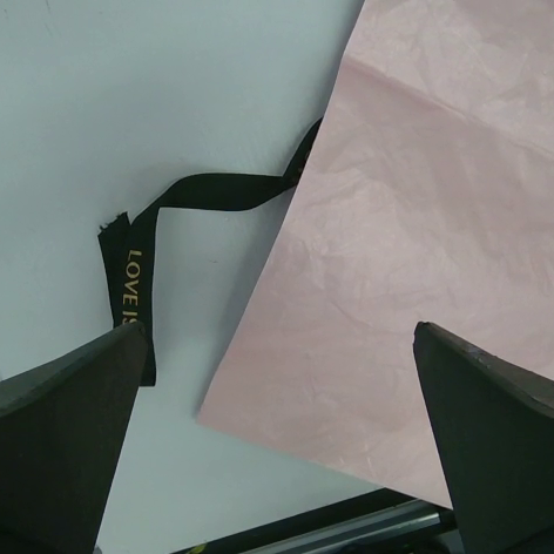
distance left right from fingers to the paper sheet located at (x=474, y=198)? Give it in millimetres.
right 127
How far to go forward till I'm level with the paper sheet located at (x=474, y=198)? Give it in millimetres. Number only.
149
